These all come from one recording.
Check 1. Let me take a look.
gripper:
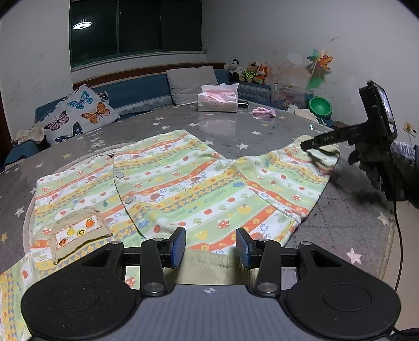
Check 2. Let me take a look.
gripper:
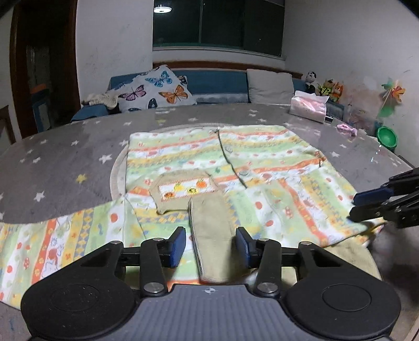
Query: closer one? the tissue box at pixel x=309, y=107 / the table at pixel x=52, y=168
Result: the table
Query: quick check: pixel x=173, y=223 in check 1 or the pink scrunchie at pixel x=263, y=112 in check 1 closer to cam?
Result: pixel x=173, y=223 in check 1
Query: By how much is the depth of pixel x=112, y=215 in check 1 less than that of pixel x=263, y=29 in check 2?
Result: 1978 mm
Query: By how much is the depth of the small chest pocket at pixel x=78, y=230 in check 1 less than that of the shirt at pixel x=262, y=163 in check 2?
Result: 102 mm
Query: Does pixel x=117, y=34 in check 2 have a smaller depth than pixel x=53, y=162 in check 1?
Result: nope
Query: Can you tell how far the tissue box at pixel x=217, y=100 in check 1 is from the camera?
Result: 543 mm
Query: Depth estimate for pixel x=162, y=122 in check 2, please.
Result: 423 mm
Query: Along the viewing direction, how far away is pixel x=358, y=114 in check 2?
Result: 1441 mm
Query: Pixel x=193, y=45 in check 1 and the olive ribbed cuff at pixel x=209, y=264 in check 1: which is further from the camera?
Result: pixel x=193, y=45 in check 1
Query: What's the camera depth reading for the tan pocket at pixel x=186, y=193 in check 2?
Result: 222 mm
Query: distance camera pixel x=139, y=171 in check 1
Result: 297 mm
